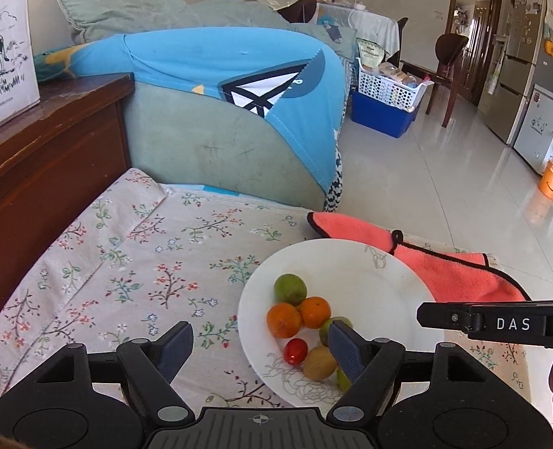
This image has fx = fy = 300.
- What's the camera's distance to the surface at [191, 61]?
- 0.340 m.
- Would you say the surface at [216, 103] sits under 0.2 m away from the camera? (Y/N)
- N.
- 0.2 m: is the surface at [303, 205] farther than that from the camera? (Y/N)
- Y.
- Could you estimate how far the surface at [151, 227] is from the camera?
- 0.374 m.
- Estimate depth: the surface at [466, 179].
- 1.409 m.
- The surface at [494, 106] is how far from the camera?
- 2.473 m.
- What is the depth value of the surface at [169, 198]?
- 0.418 m.
